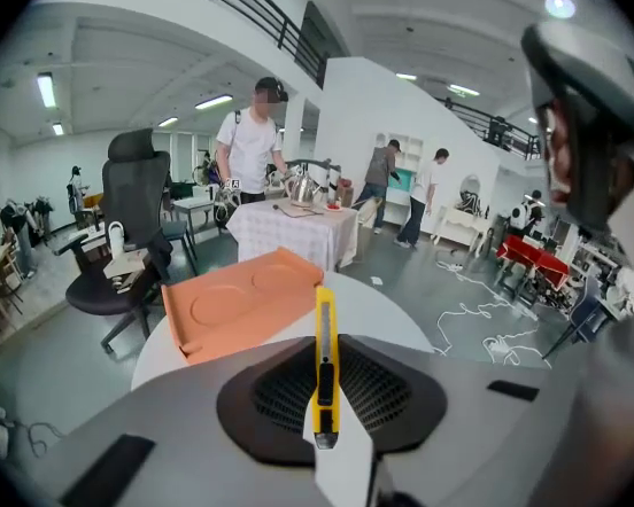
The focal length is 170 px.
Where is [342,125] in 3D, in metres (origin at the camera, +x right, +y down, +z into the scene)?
(0.492, -2.577, 3.006)

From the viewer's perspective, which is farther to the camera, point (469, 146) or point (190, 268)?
point (469, 146)

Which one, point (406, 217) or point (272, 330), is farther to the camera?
point (406, 217)

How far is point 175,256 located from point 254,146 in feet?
4.729

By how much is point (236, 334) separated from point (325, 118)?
13.372 feet

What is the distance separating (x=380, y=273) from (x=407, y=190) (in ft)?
7.246

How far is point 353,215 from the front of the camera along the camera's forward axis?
1.145 m

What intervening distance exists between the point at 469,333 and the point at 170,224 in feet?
8.829

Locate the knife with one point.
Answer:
[325,351]

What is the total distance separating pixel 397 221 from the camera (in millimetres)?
3349

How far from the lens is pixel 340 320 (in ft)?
1.010

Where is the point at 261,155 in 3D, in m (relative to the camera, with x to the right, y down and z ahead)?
(-0.400, -0.698, 1.119)

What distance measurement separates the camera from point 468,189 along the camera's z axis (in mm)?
2693

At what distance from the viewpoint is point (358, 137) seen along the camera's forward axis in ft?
9.824

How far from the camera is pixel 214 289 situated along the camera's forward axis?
249mm

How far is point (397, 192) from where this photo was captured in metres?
3.123

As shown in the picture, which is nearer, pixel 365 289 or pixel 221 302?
pixel 221 302

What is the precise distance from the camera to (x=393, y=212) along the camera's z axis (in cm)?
331.8
